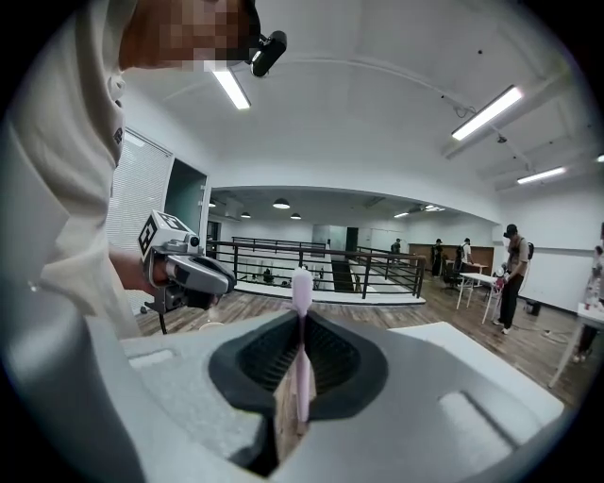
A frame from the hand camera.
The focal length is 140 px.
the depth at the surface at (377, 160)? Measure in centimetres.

238.0 centimetres

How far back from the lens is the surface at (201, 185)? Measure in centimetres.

243.9 centimetres

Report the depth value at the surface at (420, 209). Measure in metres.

4.976 metres

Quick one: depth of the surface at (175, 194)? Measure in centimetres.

240.1 centimetres

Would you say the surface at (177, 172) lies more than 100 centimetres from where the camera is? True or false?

true

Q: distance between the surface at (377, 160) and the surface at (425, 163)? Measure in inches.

46.2 inches

